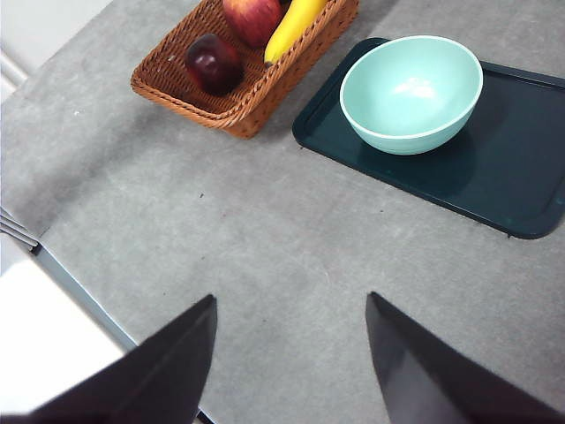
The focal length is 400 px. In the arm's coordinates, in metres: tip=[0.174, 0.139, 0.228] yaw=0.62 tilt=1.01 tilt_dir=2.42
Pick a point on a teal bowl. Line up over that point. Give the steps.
Teal bowl: pixel (410, 93)
Where the gripper would land: (388, 407)
Offset right in the image ≈ 0.063 m
Offset up in the image ≈ 0.282 m
Image right, in the arm's axes = (cos(yaw), sin(yaw)) = (cos(0.62), sin(0.62)) = (0.814, 0.581)
Image up, in the arm's axes = (-sin(yaw), cos(yaw)) = (-0.581, 0.814)
Move = offset right * image right + offset up * image up = 0.063 * (0.814, 0.581) + 0.282 * (-0.581, 0.814) = (-0.113, 0.266) m
Goal = tip + move = (0.174, 0.139) + (-0.113, 0.266) = (0.061, 0.405) m
Distance to move = sqrt((-0.113)^2 + 0.266^2) = 0.289 m
Lined up before moving (within 0.02 m)? 0.289 >= 0.02, so no
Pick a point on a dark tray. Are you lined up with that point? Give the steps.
Dark tray: pixel (497, 174)
Where the gripper would land: (388, 407)
Offset right in the image ≈ 0.117 m
Offset up in the image ≈ 0.176 m
Image right, in the arm's axes = (cos(yaw), sin(yaw)) = (cos(0.62), sin(0.62)) = (0.814, 0.581)
Image up, in the arm's axes = (-sin(yaw), cos(yaw)) = (-0.581, 0.814)
Move = offset right * image right + offset up * image up = 0.117 * (0.814, 0.581) + 0.176 * (-0.581, 0.814) = (-0.007, 0.211) m
Goal = tip + move = (0.174, 0.139) + (-0.007, 0.211) = (0.167, 0.350) m
Distance to move = sqrt((-0.007)^2 + 0.211^2) = 0.211 m
Lined up (within 0.02 m)? 0.211 >= 0.02, so no
